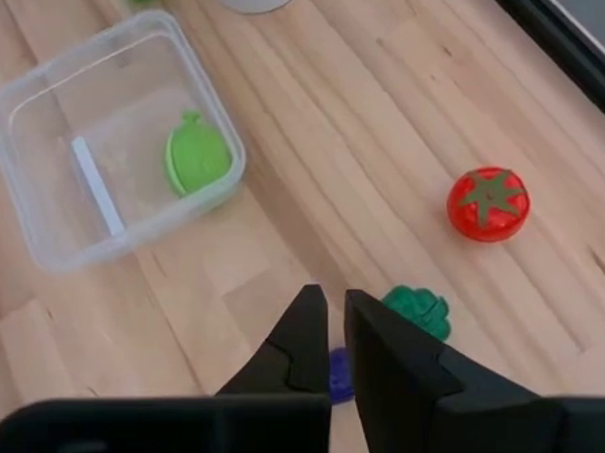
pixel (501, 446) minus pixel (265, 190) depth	-330 mm.
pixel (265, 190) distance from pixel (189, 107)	108 mm.
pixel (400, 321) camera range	87 mm.
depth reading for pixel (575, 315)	327 mm.
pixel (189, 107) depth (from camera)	398 mm.
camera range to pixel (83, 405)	35 mm.
